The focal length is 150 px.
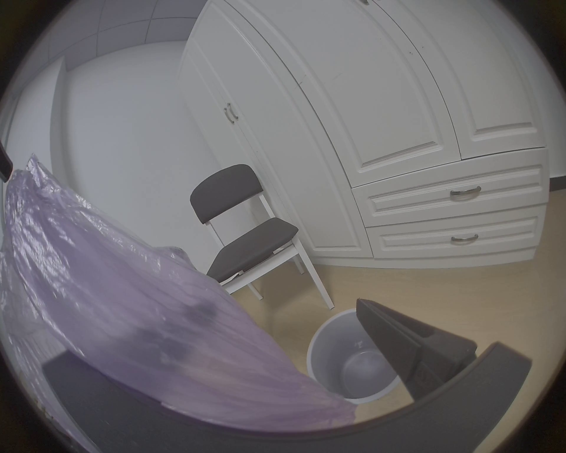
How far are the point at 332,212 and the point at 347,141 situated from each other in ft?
1.043

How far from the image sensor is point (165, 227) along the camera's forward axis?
36.24 inches

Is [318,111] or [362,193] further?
[362,193]

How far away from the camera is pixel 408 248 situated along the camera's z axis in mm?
524

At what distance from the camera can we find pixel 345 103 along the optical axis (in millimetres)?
391

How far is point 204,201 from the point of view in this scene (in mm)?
750

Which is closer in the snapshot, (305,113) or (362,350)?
(362,350)

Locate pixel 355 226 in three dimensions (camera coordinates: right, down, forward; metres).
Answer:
(0.322, -0.002, 0.644)

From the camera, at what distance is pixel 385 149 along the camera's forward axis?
40.3 centimetres

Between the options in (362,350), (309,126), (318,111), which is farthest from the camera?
(309,126)

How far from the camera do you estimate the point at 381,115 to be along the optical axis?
1.153 feet

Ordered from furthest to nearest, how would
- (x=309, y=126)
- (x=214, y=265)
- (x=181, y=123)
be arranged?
(x=181, y=123)
(x=214, y=265)
(x=309, y=126)

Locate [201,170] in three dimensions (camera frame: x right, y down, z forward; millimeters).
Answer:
(-620, -431, 1033)

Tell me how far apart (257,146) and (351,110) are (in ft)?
1.589

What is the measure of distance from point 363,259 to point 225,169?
2.834 feet

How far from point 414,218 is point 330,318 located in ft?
1.486

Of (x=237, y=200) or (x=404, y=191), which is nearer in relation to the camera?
(x=404, y=191)

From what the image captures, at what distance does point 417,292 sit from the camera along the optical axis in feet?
1.503

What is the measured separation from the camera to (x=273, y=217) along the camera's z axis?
853 mm

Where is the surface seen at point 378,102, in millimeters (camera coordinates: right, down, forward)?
(287, -373, 331)

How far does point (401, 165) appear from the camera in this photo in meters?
0.394

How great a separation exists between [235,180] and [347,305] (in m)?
0.823

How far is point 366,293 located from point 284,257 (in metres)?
0.431
